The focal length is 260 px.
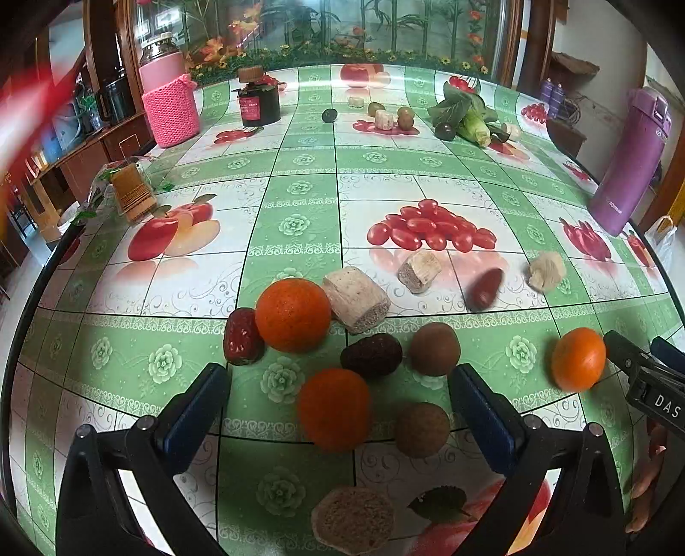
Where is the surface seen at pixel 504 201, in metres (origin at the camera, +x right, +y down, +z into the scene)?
(0.149, -0.080, 0.197)

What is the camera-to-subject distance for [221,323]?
126 millimetres

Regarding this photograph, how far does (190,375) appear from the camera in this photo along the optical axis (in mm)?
109

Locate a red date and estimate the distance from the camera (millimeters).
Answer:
(242, 337), 107 millimeters

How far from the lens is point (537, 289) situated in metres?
0.140

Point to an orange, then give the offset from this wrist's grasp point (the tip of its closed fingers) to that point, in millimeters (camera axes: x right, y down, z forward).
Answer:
(293, 314), offset (-17, -25, -31)

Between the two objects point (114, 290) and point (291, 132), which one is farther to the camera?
point (291, 132)

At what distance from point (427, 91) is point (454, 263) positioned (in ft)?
1.373

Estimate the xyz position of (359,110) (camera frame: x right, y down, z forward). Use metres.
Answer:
(0.030, -0.274, 0.337)

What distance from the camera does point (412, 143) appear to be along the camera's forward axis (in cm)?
25.9

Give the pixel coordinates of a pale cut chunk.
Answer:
[356,299]

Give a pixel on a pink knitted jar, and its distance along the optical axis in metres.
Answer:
(170, 105), 0.237 metres

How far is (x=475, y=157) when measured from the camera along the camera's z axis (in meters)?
0.253

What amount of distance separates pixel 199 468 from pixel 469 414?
0.114 meters

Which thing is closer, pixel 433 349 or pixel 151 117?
pixel 433 349

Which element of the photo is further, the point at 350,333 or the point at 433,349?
the point at 350,333

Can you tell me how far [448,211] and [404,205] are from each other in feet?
0.111

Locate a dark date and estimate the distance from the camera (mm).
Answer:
(371, 355), 104 mm

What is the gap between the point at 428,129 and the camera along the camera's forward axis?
299 millimetres

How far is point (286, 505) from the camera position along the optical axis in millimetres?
76

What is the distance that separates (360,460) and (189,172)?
0.960 feet

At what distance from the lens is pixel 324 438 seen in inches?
3.06

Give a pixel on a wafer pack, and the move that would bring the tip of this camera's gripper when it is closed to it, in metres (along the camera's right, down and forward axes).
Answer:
(131, 193), offset (-0.208, -0.131, 0.058)
